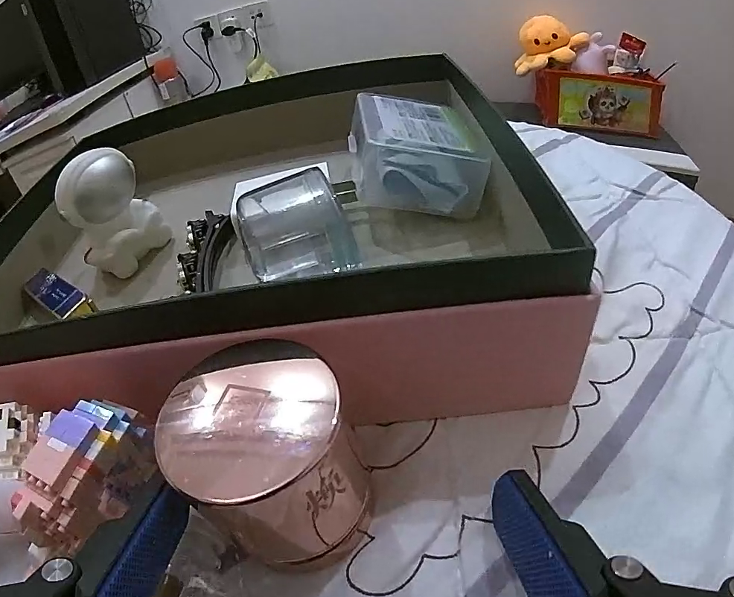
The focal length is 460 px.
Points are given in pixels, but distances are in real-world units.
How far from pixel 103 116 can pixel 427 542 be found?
127.8 centimetres

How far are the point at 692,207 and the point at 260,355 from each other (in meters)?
0.242

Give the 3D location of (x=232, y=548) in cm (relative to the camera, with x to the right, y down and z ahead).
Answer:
(-3.8, 7.1, 11.4)

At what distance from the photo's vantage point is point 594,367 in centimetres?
14.5

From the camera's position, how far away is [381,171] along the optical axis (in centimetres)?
19.9

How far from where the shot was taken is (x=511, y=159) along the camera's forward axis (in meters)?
0.164

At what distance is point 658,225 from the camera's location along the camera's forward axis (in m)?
0.198

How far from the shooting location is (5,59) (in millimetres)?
1087

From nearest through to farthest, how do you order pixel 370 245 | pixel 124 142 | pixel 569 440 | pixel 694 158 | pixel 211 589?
pixel 211 589 < pixel 569 440 < pixel 370 245 < pixel 124 142 < pixel 694 158

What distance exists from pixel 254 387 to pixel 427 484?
0.060 metres

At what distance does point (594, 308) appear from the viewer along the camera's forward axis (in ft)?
0.364

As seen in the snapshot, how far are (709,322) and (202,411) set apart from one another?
0.612 feet

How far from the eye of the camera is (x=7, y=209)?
152.1 centimetres

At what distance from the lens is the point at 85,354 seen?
0.394 feet

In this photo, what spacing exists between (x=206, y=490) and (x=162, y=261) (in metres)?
0.178

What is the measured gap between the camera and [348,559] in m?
0.111

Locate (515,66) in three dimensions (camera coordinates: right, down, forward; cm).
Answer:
(39.5, -62.1, 106.4)

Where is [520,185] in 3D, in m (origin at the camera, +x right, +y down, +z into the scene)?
(0.055, -0.042, 0.157)

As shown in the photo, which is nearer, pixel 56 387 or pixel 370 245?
pixel 56 387

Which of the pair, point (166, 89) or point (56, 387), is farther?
point (166, 89)

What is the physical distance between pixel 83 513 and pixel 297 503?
58 mm

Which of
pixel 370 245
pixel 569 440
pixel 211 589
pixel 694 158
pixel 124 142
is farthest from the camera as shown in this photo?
pixel 694 158
